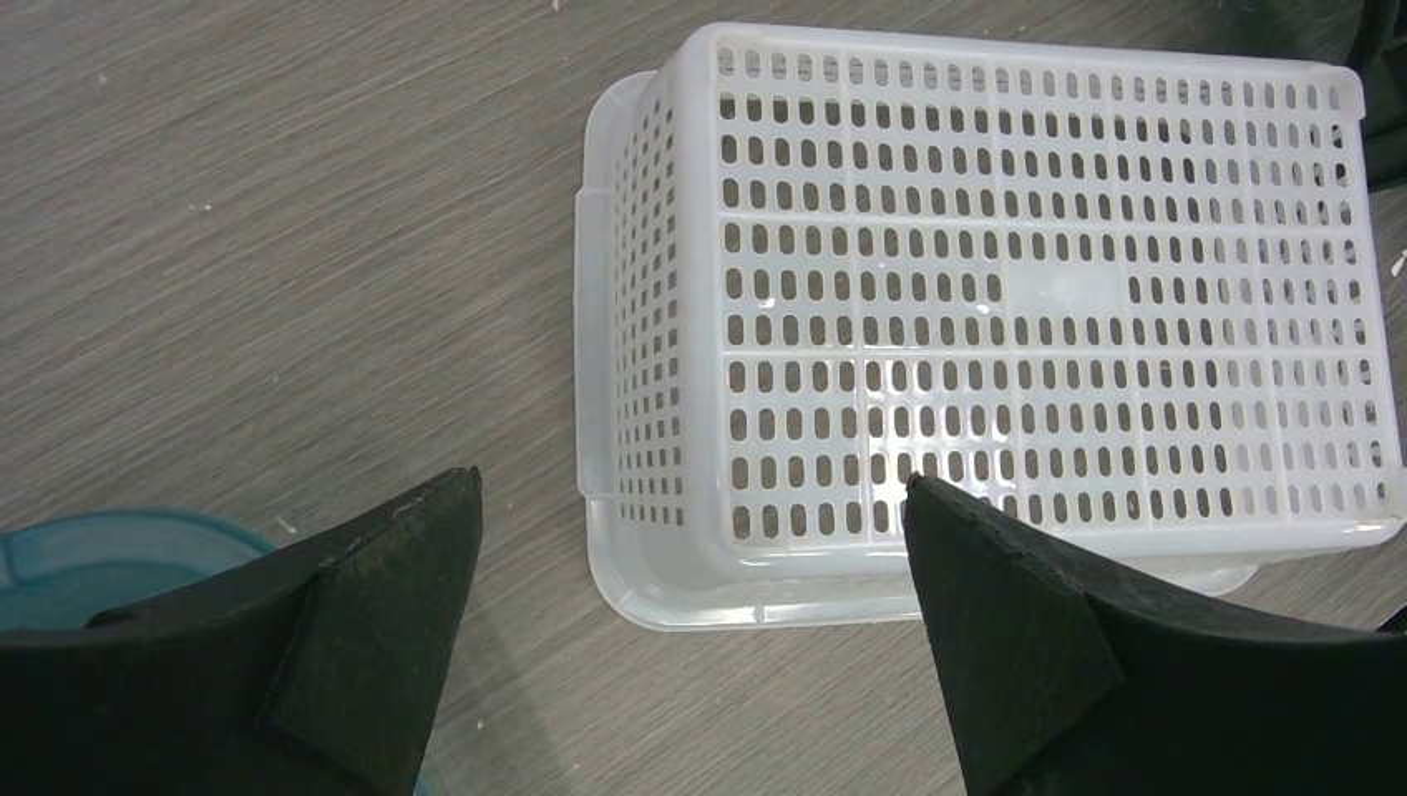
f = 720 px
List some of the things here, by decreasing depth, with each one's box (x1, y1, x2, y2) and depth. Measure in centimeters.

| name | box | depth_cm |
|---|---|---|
| white plastic basket | [576, 25, 1404, 629] | 26.0 |
| teal plastic bowl | [0, 509, 275, 630] | 21.9 |

